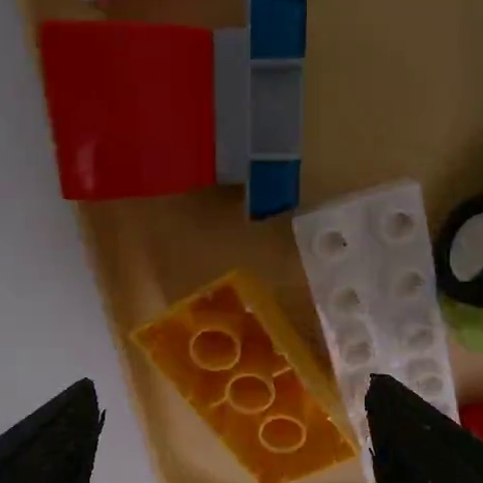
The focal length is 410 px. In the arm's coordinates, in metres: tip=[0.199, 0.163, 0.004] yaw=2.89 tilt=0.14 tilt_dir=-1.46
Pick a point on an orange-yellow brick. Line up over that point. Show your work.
Orange-yellow brick: pixel (234, 387)
Where the gripper would land: (236, 369)
Offset right in the image ~ -0.001 m
Offset up in the image ~ -0.008 m
Image right, in the arm's axes = (cos(yaw), sin(yaw)) = (cos(2.89), sin(2.89)) = (-0.969, 0.249)
Image up, in the arm's axes = (-sin(yaw), cos(yaw)) = (-0.249, -0.969)
Move = offset right * image right + offset up * image up = -0.001 * (-0.969, 0.249) + (-0.008) * (-0.249, -0.969) = (0.003, 0.008) m
Goal = tip + move = (0.199, 0.163) + (0.003, 0.008) = (0.202, 0.171) m
Distance to move = sqrt(0.003**2 + 0.008**2) = 0.009 m
Already lined up (within 0.02 m)? 0.009 < 0.02, so yes
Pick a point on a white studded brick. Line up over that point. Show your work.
White studded brick: pixel (379, 285)
Where the gripper would land: (236, 369)
Offset right in the image ~ 0.037 m
Offset up in the image ~ 0.019 m
Image right, in the arm's axes = (cos(yaw), sin(yaw)) = (cos(2.89), sin(2.89)) = (-0.969, 0.249)
Image up, in the arm's axes = (-sin(yaw), cos(yaw)) = (-0.249, -0.969)
Move = offset right * image right + offset up * image up = 0.037 * (-0.969, 0.249) + 0.019 * (-0.249, -0.969) = (-0.041, -0.009) m
Goal = tip + move = (0.199, 0.163) + (-0.041, -0.009) = (0.158, 0.154) m
Distance to move = sqrt((-0.041)**2 + (-0.009)**2) = 0.042 m
Already lined up (within 0.02 m)? 0.042 >= 0.02, so no
